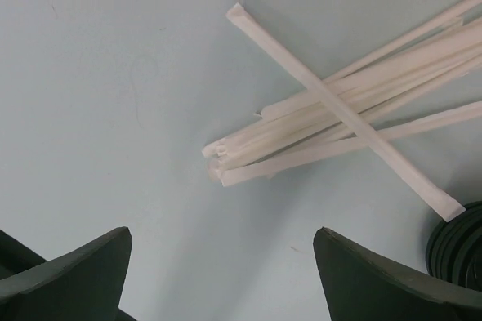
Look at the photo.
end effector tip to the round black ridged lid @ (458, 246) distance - 18.0cm
